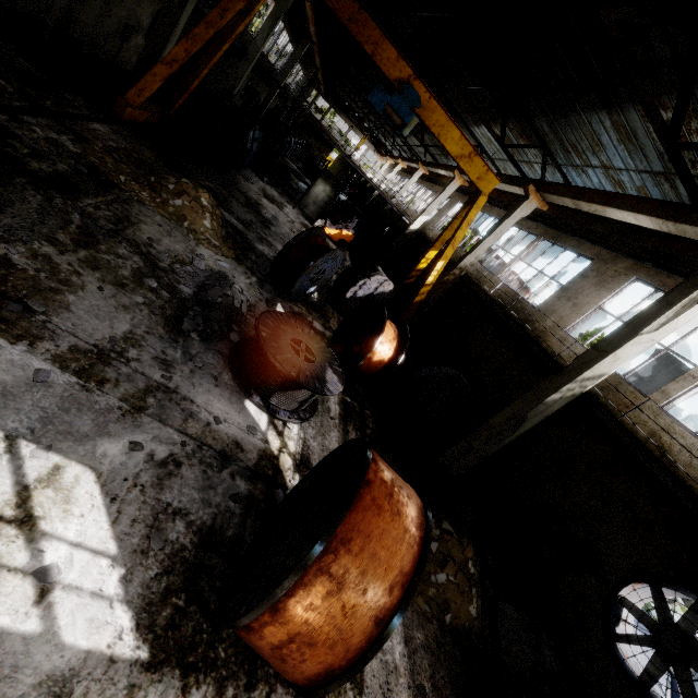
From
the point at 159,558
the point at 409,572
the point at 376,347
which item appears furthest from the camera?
the point at 376,347

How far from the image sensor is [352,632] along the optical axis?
2633 mm

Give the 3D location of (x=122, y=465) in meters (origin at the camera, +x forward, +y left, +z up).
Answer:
(3.78, 2.45, -1.26)

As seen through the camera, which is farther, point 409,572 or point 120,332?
point 120,332

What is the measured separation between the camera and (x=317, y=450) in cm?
633

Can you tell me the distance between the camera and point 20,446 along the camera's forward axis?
3252mm

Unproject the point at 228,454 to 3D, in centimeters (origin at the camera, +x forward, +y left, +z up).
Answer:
(488, 168, -147)

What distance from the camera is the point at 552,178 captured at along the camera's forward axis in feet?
51.9

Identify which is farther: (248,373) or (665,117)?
(665,117)

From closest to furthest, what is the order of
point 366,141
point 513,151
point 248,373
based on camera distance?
1. point 248,373
2. point 513,151
3. point 366,141

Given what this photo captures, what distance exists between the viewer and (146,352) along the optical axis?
5.08 meters

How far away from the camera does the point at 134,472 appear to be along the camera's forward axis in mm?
3816

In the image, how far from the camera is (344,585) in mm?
2660

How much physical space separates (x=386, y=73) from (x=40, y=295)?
11523mm

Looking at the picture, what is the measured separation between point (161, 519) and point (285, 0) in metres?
22.5

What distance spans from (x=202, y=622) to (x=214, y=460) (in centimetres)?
177

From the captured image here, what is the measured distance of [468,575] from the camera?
6055 mm

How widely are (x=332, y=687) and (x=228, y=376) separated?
4.39 metres

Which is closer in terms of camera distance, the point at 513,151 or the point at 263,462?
the point at 263,462

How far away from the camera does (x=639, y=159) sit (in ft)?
33.5

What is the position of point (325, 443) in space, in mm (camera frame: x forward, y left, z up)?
(6652, 447, -1798)

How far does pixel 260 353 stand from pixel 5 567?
12.9ft

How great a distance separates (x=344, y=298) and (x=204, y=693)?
33.1 ft
